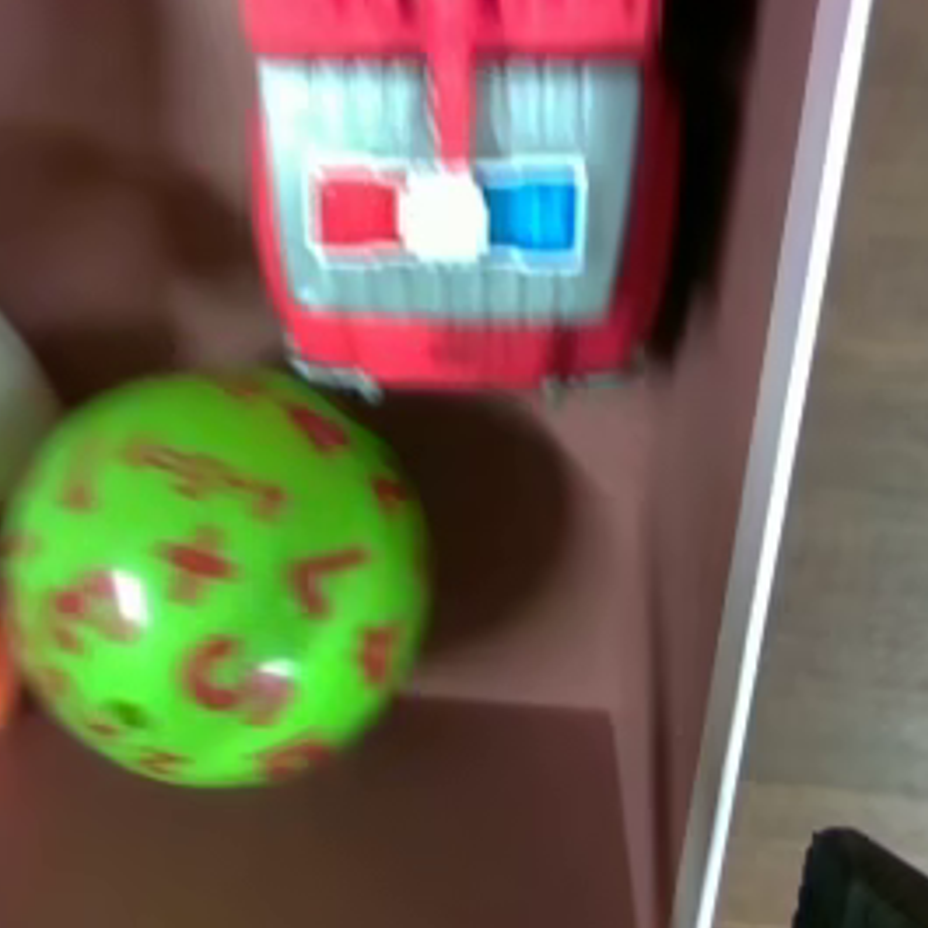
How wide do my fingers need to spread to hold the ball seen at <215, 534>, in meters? roughly 0.058 meters
